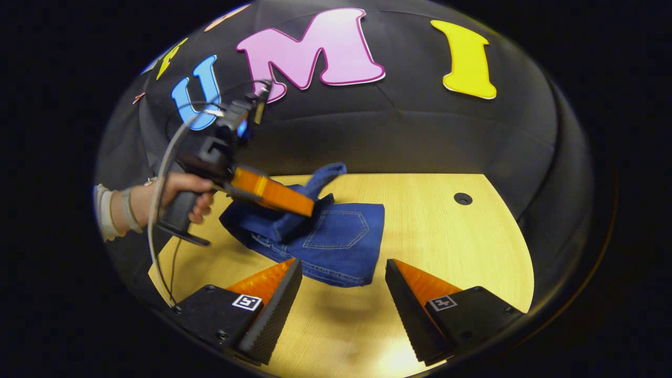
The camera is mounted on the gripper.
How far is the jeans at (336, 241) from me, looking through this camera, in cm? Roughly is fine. Roughly 32 centimetres
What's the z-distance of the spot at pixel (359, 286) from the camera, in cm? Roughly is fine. Roughly 25 centimetres
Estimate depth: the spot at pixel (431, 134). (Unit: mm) Roughly 368 millimetres
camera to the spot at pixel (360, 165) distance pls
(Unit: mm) Roughly 507 millimetres
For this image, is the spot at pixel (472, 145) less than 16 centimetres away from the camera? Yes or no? No
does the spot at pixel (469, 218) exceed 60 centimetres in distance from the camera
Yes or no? No
